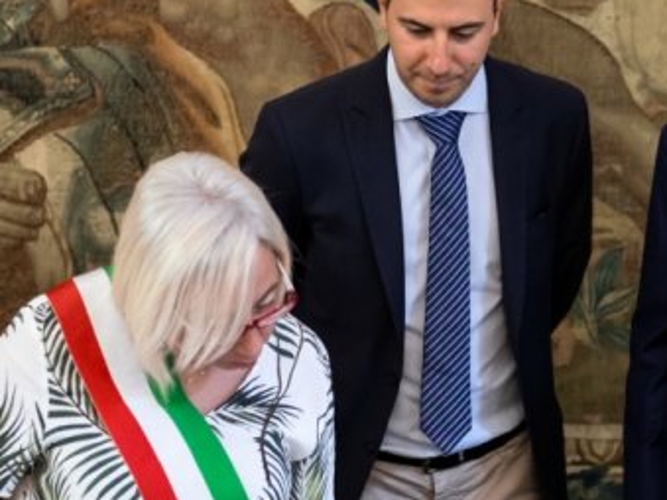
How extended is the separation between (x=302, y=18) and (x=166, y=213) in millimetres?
2593

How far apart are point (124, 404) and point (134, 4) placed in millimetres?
2592

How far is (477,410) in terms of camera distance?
429cm

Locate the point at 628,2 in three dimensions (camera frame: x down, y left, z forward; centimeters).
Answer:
(-72, -86, 557)

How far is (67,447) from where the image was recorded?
10.4ft

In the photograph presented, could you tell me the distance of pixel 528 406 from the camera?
4281 mm

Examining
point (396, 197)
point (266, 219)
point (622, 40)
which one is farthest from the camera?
point (622, 40)

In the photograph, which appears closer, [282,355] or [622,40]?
[282,355]

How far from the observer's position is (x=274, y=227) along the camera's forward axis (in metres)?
3.15

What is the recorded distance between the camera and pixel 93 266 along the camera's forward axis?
18.4ft

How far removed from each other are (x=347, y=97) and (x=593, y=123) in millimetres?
1501

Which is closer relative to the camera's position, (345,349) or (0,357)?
(0,357)

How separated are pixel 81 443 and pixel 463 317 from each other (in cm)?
126

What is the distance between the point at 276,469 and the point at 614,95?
2621 mm

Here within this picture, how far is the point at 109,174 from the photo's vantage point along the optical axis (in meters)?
5.61

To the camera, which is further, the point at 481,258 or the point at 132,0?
the point at 132,0

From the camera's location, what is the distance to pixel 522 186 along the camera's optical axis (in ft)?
13.9

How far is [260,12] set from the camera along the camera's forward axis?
5588mm

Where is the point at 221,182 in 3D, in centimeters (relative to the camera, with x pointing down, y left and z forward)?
(-11, 18, 312)

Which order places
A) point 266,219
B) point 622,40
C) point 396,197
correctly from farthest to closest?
point 622,40
point 396,197
point 266,219

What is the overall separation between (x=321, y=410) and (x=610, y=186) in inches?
95.8

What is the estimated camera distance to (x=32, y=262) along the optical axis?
5612 mm

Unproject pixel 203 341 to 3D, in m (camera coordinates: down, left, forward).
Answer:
(0.15, 0.21, 3.10)
